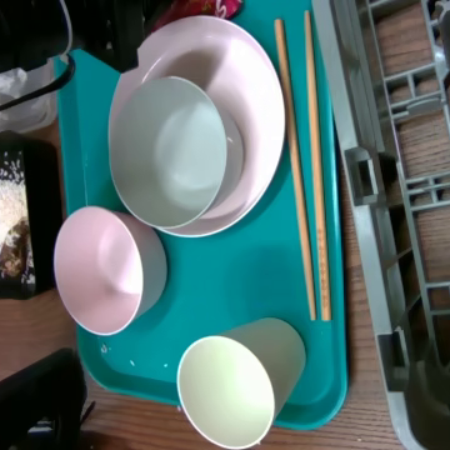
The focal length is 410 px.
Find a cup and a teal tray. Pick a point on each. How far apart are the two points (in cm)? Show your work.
Cup: pixel (241, 366), depth ≈ 28.1 cm
Teal tray: pixel (234, 289), depth ≈ 35.9 cm
Gap across the image ≈ 4.3 cm
Depth gap = 35.9 − 28.1 = 7.8 cm
Total distance = √(gap across the image² + depth gap²) = √(4.3² + 7.8²) = 8.9 cm
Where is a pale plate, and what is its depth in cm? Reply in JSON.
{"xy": [203, 50], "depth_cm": 34.5}
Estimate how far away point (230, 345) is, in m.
0.271
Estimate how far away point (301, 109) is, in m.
0.319
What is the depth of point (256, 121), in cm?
32.7
